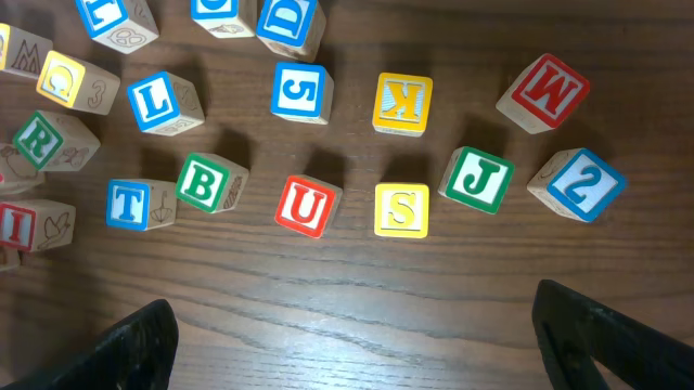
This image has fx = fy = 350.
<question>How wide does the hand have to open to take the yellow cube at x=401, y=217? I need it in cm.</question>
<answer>3.0 cm.</answer>
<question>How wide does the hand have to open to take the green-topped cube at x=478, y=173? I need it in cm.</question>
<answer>3.3 cm.</answer>
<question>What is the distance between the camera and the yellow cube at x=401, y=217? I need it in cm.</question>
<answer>19.9 cm.</answer>
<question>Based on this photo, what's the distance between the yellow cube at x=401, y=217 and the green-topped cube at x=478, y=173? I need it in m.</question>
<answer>0.048 m.</answer>
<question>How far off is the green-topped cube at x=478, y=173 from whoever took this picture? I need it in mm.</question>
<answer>191 mm.</answer>
